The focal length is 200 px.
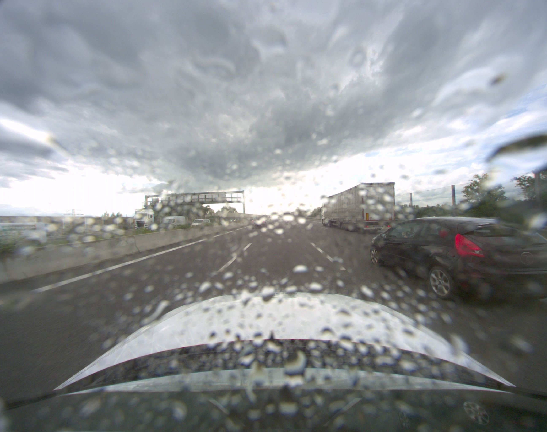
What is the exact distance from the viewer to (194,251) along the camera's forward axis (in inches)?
366

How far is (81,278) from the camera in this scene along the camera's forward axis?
17.5 ft

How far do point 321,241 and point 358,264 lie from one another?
18.7ft

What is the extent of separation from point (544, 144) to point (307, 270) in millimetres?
38252

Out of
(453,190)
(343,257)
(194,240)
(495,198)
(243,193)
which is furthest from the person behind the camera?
(243,193)

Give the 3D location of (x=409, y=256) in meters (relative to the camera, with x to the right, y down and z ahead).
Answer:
(2.93, 0.92, 4.54)

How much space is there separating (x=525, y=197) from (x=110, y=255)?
142ft

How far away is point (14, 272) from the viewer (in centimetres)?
509

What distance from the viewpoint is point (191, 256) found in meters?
8.16

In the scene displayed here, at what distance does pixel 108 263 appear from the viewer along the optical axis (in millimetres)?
7203

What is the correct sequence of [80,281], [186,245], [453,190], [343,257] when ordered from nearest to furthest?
1. [80,281]
2. [343,257]
3. [186,245]
4. [453,190]

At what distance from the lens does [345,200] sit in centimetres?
2019

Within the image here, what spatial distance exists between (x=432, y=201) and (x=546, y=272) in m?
22.9

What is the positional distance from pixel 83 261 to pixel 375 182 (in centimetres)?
1516

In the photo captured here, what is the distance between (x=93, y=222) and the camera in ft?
130

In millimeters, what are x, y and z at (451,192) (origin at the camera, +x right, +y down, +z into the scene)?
(15862, -1978, 18637)

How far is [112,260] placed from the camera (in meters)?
7.59

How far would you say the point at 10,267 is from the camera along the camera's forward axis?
16.5ft

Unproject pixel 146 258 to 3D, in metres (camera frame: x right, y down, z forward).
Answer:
(-5.02, 1.67, 7.84)

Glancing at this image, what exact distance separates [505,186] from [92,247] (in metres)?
46.7

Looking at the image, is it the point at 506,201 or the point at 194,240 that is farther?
the point at 506,201

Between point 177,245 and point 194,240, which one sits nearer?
point 177,245

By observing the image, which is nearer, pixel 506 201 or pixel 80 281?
pixel 80 281
